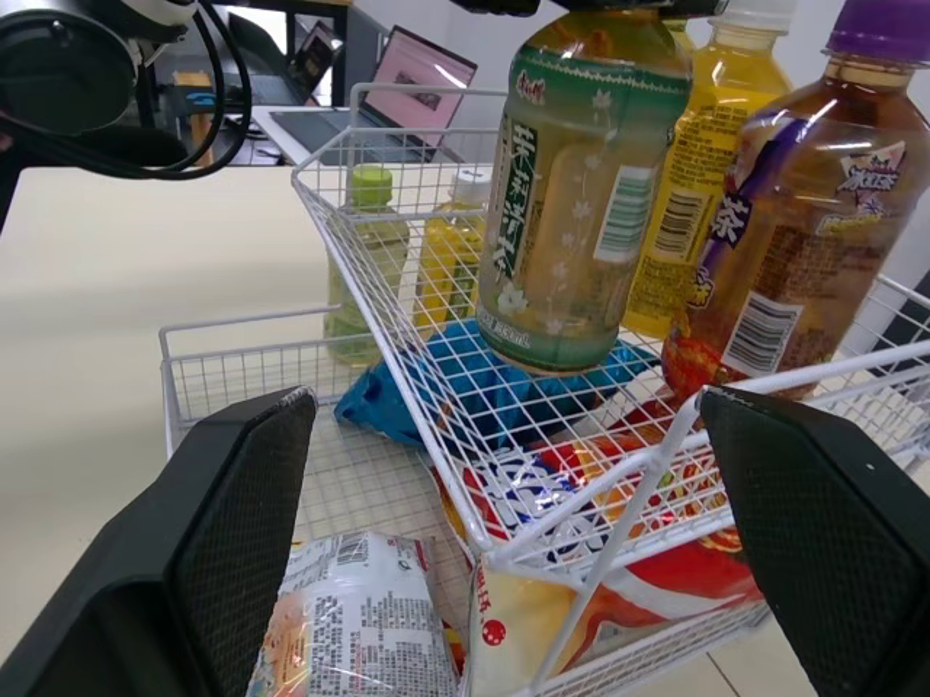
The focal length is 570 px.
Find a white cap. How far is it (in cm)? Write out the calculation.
Pixel: (470, 185)
Edge pixels: (469, 203), (473, 168)
Span in pixels = √((473 − 469)² + (203 − 168)²) = 35 px
True span ≈ 2.6 cm
Distance from the camera = focal length × true span / span in pixels = 570 × 2.6 / 35 = 42.3 cm
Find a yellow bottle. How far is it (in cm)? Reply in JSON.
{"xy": [737, 73], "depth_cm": 22.3}
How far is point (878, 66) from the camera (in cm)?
17.5
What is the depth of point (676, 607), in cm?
25.1
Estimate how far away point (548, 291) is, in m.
0.204
